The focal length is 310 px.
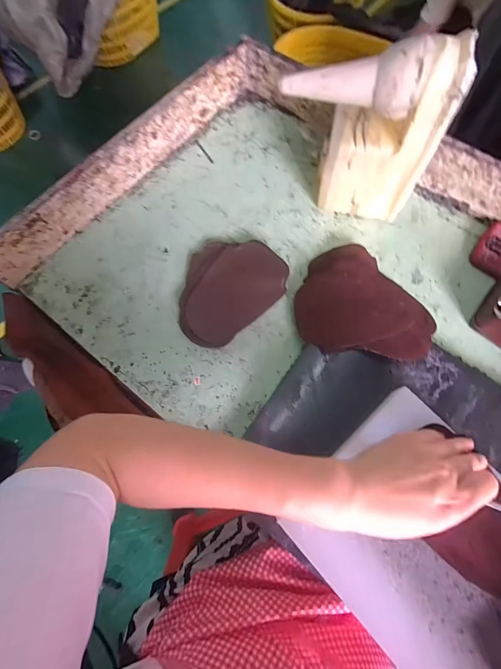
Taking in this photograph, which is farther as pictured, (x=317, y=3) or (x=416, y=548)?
(x=317, y=3)

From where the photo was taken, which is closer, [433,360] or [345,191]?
[433,360]

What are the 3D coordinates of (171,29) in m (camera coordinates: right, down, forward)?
(-0.467, -1.801, 1.849)

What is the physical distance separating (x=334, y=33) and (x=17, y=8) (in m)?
1.290

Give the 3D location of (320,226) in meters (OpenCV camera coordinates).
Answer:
(0.107, -0.166, 0.480)

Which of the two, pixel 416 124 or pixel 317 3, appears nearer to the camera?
pixel 416 124

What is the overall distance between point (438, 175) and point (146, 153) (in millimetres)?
448

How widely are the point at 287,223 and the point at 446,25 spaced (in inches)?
60.88

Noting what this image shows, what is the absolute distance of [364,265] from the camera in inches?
17.02

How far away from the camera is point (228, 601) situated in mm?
365

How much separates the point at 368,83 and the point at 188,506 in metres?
0.453

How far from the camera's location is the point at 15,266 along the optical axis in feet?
1.395

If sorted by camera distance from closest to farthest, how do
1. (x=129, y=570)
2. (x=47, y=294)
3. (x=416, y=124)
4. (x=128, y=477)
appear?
1. (x=128, y=477)
2. (x=416, y=124)
3. (x=47, y=294)
4. (x=129, y=570)

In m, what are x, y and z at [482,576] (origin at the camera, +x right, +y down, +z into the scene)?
(0.216, 0.225, 0.292)

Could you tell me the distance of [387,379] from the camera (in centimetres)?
38.4

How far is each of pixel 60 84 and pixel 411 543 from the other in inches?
78.19

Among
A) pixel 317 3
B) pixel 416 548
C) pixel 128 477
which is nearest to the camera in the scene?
pixel 128 477

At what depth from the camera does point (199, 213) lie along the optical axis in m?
0.485

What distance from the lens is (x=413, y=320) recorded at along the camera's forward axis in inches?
15.68

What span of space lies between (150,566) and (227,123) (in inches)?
46.99

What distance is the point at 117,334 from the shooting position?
1.385 feet

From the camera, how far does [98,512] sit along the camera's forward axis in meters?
0.204

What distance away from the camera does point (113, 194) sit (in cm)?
48.2
